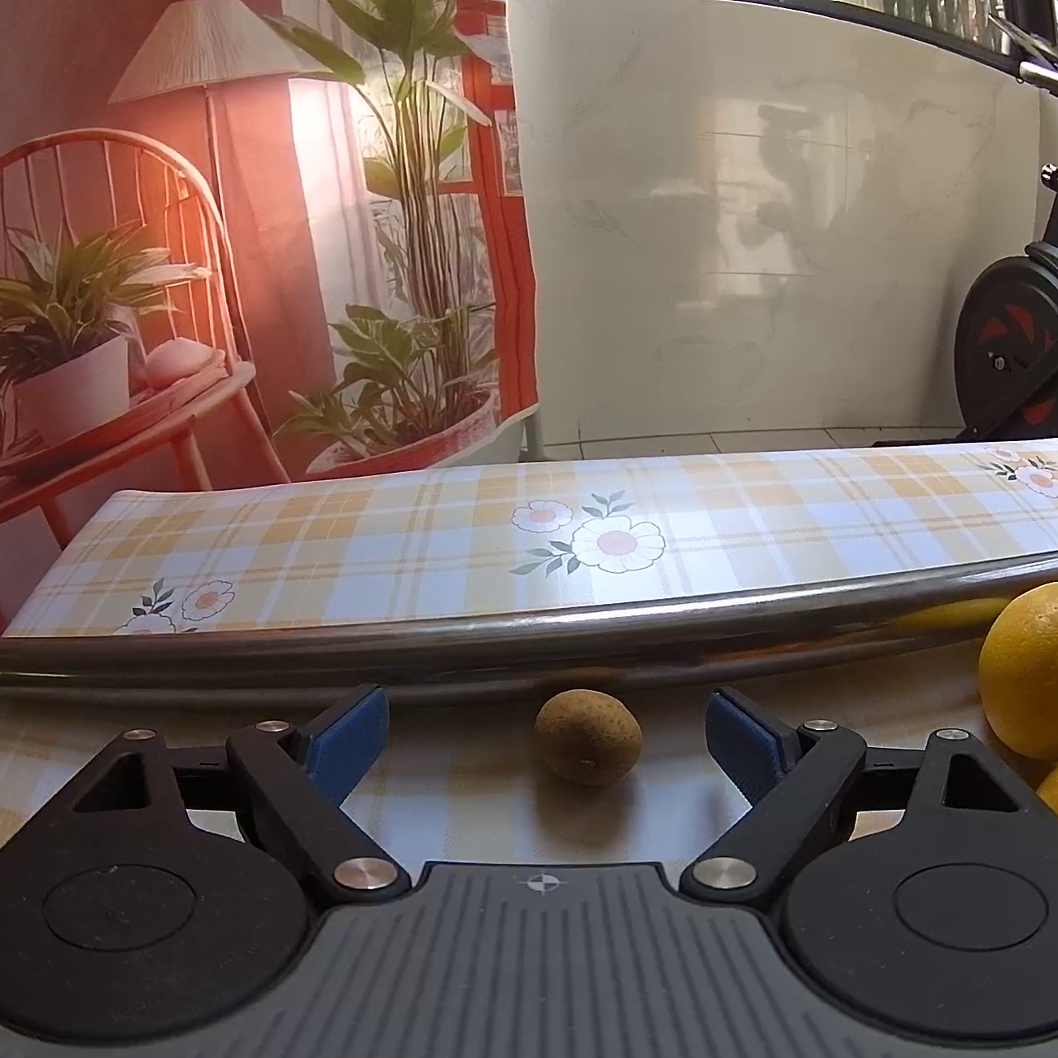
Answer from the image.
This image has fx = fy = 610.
**How wide is the small brown fruit from the gripper's point of view? Reply in plain English.**
About 0.029m.

**Please determine how far apart the long steel pole at (475, 644) and the small brown fruit at (589, 737) are. Reply in plain English.**
My estimate is 0.045m.

**Which lies at a shorter distance from the camera: the small brown fruit or the long steel pole? Reply in plain English.**
That's the small brown fruit.

